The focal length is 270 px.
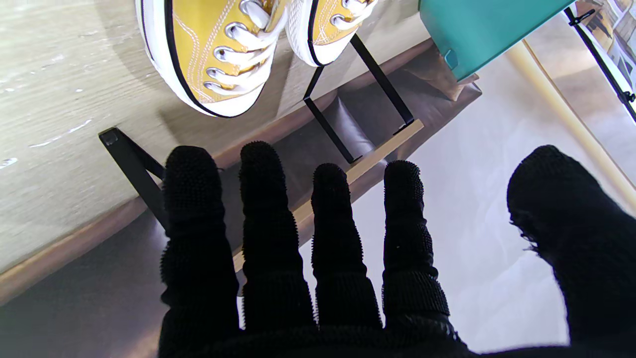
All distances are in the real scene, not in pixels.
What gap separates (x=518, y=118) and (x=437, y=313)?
838 millimetres

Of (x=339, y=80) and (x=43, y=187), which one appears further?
(x=339, y=80)

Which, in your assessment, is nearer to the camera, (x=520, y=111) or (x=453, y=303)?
(x=453, y=303)

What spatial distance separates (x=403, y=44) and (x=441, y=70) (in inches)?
6.29

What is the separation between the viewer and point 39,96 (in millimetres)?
164

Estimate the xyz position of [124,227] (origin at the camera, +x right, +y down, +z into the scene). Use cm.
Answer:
(-29.6, 7.6, 39.9)

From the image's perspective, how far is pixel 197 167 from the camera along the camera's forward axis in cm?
8.3

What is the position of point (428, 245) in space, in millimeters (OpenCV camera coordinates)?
(41, 27, 108)

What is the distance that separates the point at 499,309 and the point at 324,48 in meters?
0.600

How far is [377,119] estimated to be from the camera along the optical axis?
0.603 m

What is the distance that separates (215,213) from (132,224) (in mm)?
411

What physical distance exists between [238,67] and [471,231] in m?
0.581

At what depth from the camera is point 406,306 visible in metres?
0.092

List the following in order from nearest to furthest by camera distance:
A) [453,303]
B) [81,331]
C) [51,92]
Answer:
[51,92]
[81,331]
[453,303]

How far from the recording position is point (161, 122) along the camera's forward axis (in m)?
0.278

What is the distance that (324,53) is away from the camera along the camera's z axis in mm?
259

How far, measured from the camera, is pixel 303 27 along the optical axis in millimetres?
218

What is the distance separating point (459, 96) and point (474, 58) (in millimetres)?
334

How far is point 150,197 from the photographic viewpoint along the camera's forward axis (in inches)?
9.19

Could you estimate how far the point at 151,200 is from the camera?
9.19 inches

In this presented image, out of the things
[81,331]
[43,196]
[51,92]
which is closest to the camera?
[51,92]

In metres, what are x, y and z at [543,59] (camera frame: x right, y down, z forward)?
(0.702, -0.375, 0.860)

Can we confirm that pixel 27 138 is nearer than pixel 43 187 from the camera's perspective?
Yes
